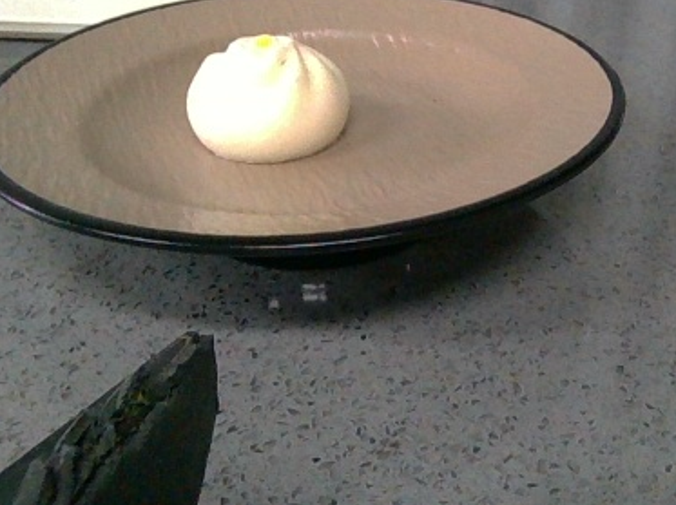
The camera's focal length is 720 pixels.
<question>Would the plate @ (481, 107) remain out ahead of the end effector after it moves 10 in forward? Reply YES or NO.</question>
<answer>NO.</answer>
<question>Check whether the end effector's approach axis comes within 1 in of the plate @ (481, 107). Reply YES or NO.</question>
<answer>NO.</answer>
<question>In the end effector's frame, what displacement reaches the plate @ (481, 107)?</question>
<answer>Right 0.4 in, then down 1.8 in, then forward 7.6 in.</answer>
